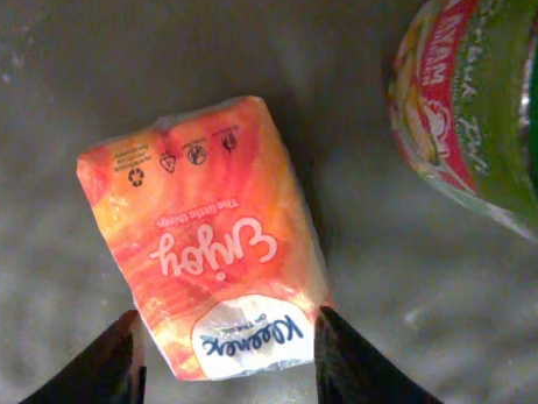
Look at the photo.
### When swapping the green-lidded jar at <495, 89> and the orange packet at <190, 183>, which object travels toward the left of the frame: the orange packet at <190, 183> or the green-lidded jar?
The green-lidded jar

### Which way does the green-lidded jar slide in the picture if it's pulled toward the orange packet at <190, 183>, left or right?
Left

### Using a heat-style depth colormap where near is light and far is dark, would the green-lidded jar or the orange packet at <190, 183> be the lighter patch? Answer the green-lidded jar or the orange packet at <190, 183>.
The green-lidded jar

